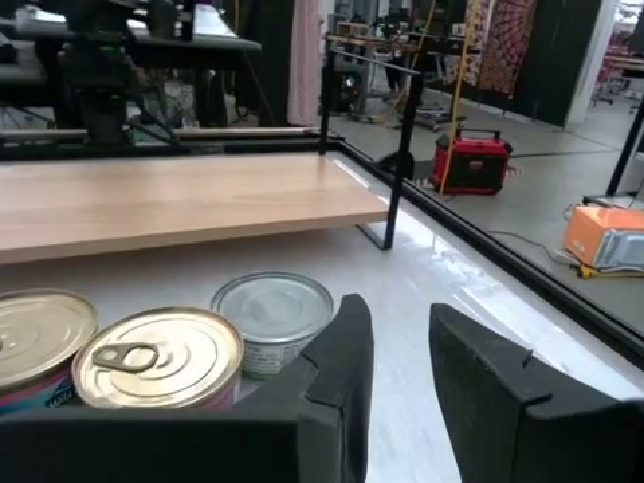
Prompt: I need the distance between the fingertips and the tins at 157,354.
Response: Around 17.8 centimeters.

